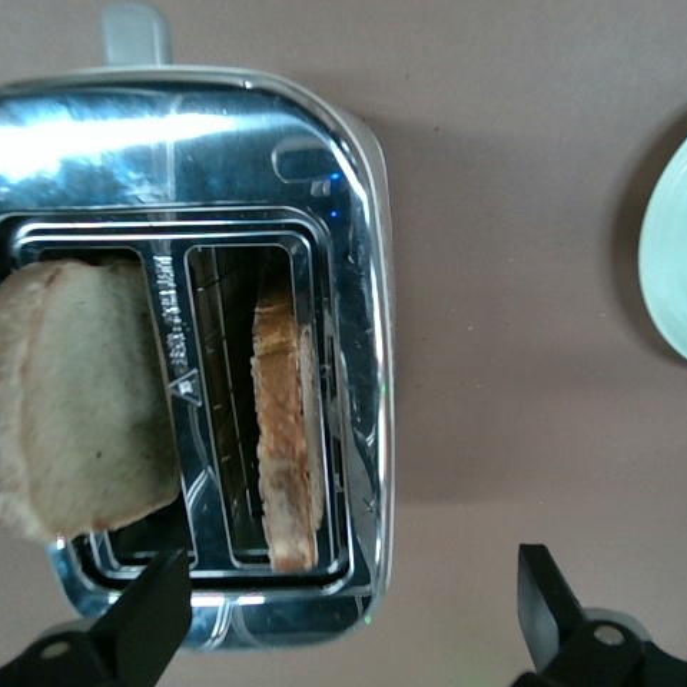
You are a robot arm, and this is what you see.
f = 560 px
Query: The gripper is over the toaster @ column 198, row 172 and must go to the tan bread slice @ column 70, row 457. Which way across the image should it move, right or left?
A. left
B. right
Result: A. left
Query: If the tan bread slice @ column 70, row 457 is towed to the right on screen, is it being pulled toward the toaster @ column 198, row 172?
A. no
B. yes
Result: B. yes
